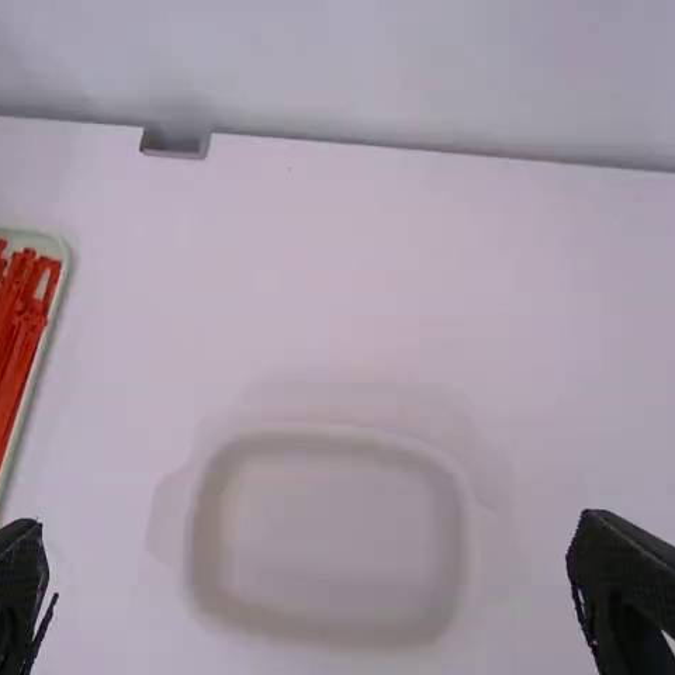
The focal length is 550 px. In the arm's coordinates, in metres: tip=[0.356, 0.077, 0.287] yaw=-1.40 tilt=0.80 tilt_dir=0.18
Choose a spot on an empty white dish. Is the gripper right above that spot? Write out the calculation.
Empty white dish: pixel (335, 526)
Spot straight below the gripper: (322, 544)
Offset right in the picture ~ 0.009 m
Offset up in the picture ~ 0.013 m
Picture right, in the arm's axes = (cos(yaw), sin(yaw)) = (cos(-1.40), sin(-1.40)) = (0.170, -0.985)
Picture up, in the arm's axes = (-sin(yaw), cos(yaw)) = (0.985, 0.170)
Move = offset right * picture right + offset up * picture up = 0.009 * (0.170, -0.985) + 0.013 * (0.985, 0.170) = (0.014, -0.007) m
New position = tip + move = (0.356, 0.077) + (0.014, -0.007) = (0.370, 0.070) m
Distance to move = sqrt(0.014**2 + (-0.007)**2) = 0.016 m
Lined up (within 0.02 m)? 0.016 < 0.02, so yes
